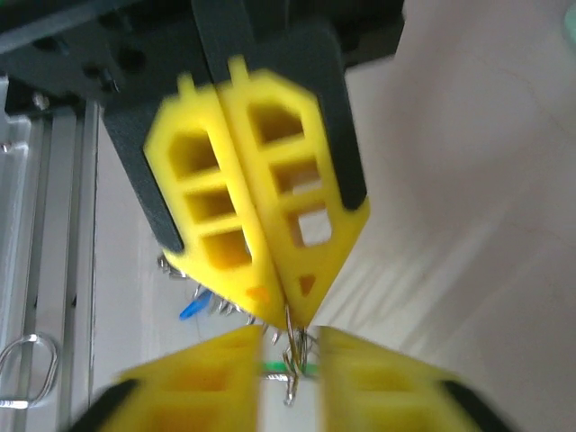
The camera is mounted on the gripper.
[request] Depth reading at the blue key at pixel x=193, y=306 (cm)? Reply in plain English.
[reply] I'd estimate 26.3 cm.
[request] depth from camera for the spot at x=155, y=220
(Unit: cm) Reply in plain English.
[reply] It's roughly 8.6 cm from the lens.
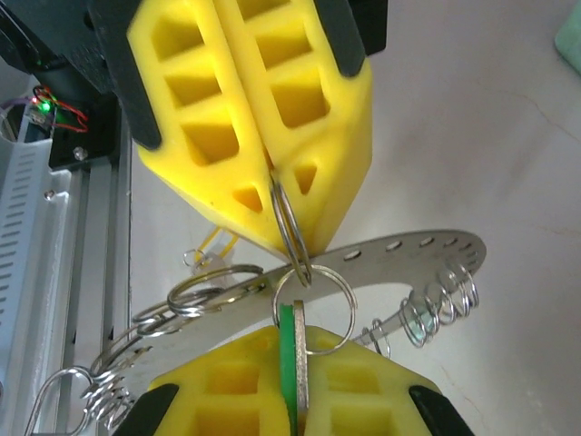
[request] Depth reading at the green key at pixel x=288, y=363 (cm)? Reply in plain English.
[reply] I'd estimate 6.3 cm.
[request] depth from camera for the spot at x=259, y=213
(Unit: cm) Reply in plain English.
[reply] It's roughly 7.1 cm from the lens.
